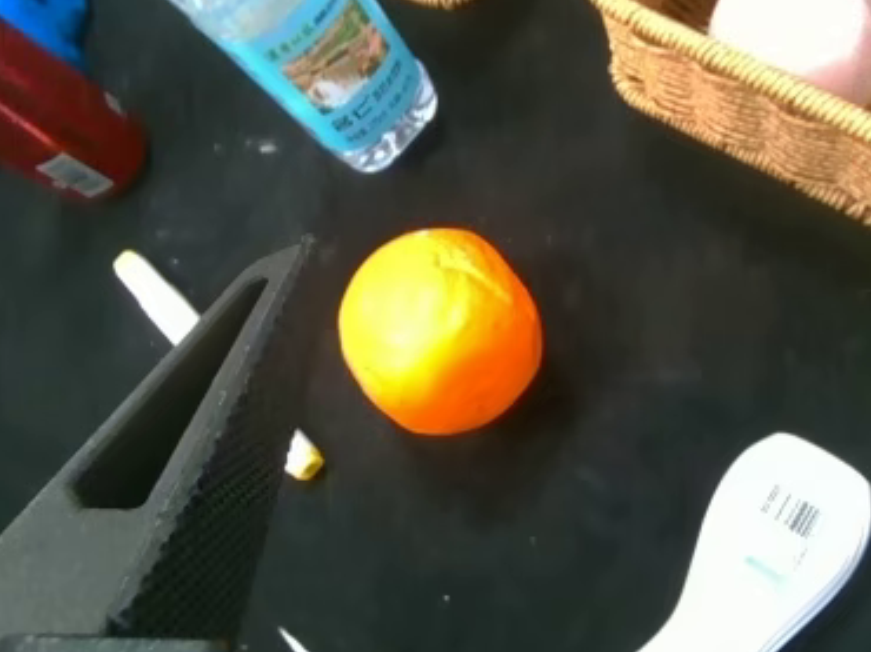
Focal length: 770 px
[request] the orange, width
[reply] ~0.074 m
